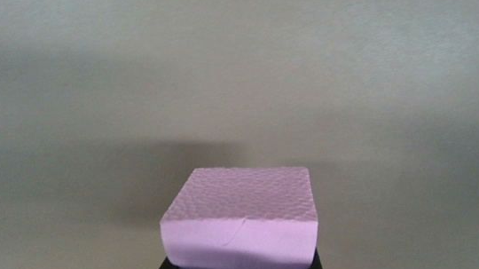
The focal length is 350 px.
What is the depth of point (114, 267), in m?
0.285
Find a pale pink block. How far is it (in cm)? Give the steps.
Location: (239, 227)
Edge pixels: (171, 260), (311, 260)
Apparent span = 311 − 171 = 140 px
Actual span ≈ 5.4 cm
Distance = focal length × actual span / apparent span = 350 × 5.4 / 140 = 13.5 cm
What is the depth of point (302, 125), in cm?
26.7
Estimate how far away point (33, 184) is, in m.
0.263
